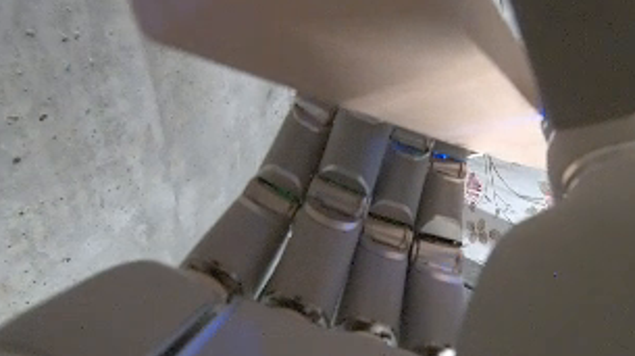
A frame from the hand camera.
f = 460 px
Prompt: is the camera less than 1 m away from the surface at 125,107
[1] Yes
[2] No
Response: [1] Yes

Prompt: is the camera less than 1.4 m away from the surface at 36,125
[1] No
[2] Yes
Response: [2] Yes

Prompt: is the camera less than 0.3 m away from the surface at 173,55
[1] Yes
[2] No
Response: [2] No

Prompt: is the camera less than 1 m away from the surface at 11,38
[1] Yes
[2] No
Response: [1] Yes

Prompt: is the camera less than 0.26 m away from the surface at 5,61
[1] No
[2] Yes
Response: [1] No

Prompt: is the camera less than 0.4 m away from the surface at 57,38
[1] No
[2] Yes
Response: [1] No

